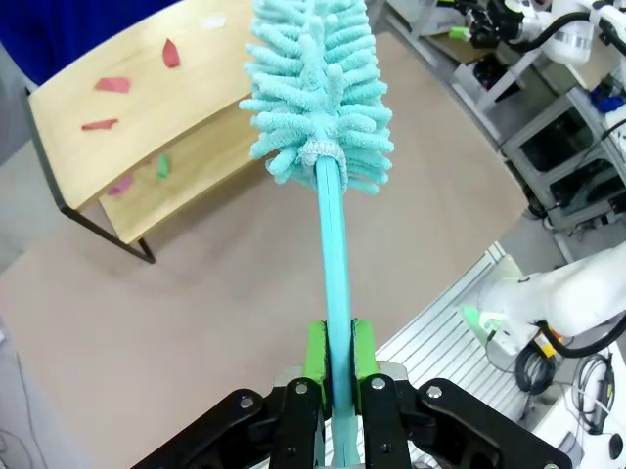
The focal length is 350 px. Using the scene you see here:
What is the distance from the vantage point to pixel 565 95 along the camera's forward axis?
1309 mm

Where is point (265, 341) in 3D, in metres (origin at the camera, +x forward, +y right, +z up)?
(0.644, -0.096, -0.189)

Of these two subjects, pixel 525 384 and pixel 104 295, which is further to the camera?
pixel 525 384

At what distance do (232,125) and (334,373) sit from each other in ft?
1.655

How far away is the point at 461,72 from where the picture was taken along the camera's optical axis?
2.004 metres

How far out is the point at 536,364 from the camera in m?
0.855

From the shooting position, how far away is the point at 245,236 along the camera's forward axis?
0.679 m

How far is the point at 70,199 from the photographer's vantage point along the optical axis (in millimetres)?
312

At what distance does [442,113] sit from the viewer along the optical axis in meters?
0.824

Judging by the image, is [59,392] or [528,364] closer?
[59,392]

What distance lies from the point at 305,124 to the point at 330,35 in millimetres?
53

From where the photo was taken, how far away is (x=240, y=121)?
55.3 cm

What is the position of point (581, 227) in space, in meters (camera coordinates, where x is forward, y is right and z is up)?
(1.935, 1.791, 0.090)

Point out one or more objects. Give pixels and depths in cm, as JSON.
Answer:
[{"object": "shelf", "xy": [148, 106], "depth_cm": 34.5}]

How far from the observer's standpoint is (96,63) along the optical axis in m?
0.345

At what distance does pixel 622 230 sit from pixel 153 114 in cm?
304.4

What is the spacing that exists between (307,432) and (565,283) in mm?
660

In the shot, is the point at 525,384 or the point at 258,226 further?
the point at 525,384
